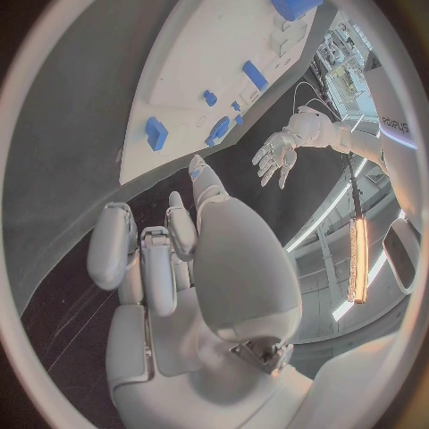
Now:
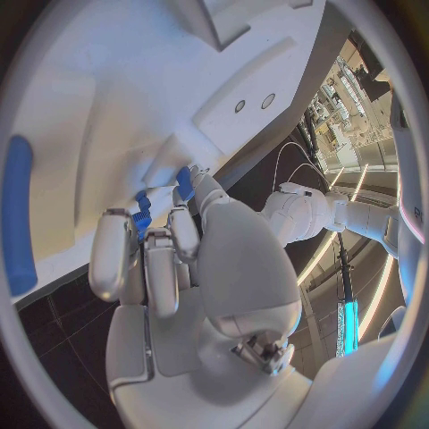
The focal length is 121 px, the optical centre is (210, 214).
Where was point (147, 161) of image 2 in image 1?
[244, 85]
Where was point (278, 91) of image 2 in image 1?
[291, 57]
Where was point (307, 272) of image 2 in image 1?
[325, 214]
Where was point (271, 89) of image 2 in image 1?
[288, 57]
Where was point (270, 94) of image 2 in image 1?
[287, 59]
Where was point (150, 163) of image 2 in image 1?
[245, 86]
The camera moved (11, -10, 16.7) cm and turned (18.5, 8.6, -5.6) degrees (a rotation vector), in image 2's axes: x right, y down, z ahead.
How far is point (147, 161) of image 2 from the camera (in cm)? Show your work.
Match in image 1: (244, 85)
Lens distortion: too large to triangulate
Depth by eye ~ 9.2 cm
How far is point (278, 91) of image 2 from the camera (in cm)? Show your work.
Match in image 1: (291, 57)
Lens distortion: too large to triangulate
Depth by eye ~ 10.6 cm
